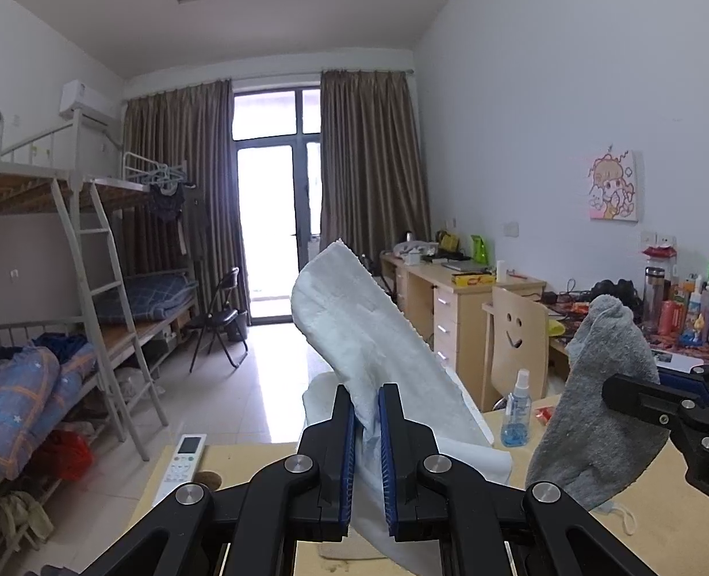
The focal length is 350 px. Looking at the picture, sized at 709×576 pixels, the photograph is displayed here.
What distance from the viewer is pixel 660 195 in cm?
92.7

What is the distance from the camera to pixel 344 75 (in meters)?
3.374

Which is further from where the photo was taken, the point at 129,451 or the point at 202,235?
the point at 202,235

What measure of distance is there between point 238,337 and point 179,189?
4.906 ft

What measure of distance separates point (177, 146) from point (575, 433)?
4.040 metres

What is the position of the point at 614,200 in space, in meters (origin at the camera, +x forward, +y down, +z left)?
(1.188, -0.392, -1.109)

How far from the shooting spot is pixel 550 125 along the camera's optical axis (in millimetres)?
1535

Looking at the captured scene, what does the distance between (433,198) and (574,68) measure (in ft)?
7.570

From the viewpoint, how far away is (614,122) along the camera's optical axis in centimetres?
108.0

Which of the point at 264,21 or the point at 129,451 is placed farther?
the point at 264,21

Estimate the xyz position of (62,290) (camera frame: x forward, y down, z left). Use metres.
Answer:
(2.261, -0.016, 2.490)

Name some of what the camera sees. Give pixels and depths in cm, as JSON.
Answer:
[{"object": "white cloth", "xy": [363, 338], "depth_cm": 12.6}]

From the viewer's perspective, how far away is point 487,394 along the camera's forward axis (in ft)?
4.697

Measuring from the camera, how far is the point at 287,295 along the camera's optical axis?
3894mm

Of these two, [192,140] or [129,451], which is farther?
[192,140]

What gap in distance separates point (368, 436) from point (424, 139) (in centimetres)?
387.3

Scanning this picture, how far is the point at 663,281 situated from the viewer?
2.735 ft

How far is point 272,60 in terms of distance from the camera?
3.290 m
